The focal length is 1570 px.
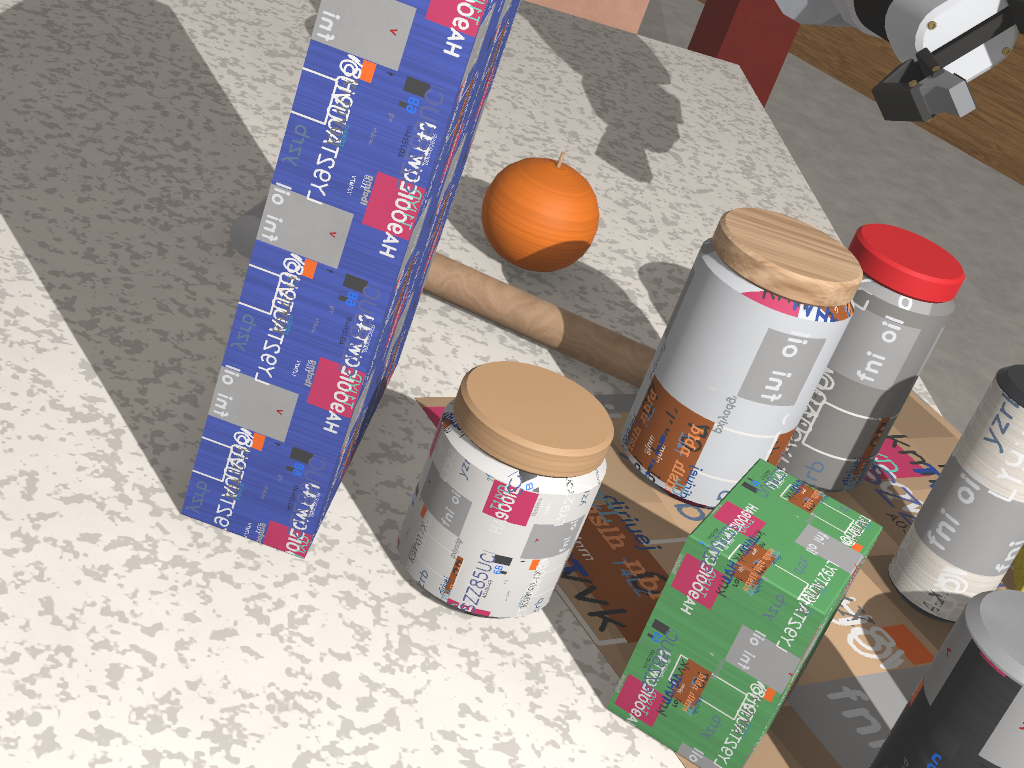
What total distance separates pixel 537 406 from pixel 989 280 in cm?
303.9

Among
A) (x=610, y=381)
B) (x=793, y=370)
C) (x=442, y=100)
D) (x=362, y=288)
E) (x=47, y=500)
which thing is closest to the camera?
(x=442, y=100)

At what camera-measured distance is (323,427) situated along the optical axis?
2.170 feet

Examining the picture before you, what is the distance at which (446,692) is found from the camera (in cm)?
65.1

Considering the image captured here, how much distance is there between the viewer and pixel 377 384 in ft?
2.48

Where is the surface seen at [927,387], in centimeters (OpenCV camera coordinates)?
(76.9, 0.6, 291.3)

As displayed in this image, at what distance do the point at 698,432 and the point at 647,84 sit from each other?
0.70 metres

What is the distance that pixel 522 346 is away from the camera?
931 mm

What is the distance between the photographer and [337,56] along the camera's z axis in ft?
1.92

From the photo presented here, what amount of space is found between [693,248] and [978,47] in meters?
0.28

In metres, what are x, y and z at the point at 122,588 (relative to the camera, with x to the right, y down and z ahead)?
(-0.159, 0.083, 0.641)

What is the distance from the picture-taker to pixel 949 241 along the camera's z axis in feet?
12.00

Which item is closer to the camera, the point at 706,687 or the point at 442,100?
the point at 442,100

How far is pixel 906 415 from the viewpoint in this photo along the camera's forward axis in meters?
1.02

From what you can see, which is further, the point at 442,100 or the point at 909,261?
the point at 909,261

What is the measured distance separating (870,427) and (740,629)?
0.899ft

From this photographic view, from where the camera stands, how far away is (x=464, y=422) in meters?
0.67

